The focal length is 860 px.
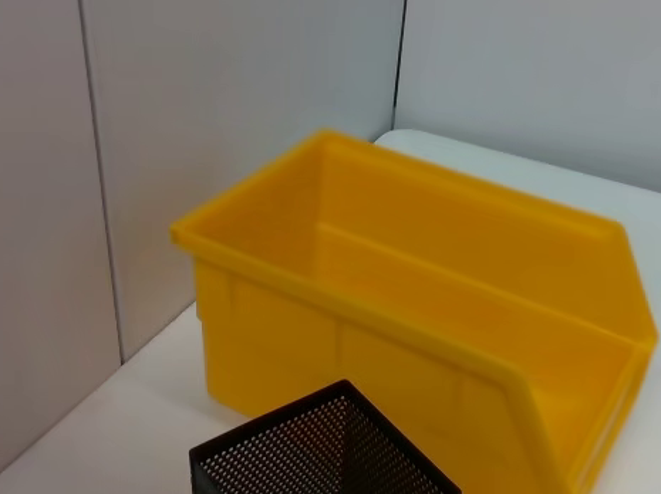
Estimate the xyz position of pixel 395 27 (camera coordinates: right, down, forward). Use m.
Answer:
(0.056, -0.189, 0.751)

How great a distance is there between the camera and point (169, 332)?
53.6 centimetres

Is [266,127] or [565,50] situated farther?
[565,50]

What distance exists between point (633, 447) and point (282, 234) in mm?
229

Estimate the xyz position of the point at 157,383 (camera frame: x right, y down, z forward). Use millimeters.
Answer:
(-99, 79, 499)

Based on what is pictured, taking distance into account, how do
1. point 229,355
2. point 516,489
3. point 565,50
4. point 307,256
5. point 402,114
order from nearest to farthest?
1. point 516,489
2. point 229,355
3. point 307,256
4. point 565,50
5. point 402,114

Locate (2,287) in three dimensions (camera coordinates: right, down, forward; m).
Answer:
(-0.150, 0.019, 0.403)

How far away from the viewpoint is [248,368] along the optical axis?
45.0 cm

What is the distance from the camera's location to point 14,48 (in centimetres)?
36.8

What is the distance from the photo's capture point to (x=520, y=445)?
366 millimetres

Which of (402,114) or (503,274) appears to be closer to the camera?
(503,274)

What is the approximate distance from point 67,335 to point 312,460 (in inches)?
6.57

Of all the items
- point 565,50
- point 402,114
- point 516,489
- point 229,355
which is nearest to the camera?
point 516,489

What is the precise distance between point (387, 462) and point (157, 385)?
201 millimetres

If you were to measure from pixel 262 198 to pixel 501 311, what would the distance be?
0.491 feet

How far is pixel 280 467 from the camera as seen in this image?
0.35 metres

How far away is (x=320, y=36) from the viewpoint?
24.32 inches

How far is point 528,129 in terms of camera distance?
76.7 cm

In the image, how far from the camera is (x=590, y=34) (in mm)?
706

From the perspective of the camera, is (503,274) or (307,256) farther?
(307,256)

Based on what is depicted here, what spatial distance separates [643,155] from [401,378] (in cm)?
44.5

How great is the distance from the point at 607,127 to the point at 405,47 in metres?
0.19

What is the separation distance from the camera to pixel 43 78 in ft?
1.27
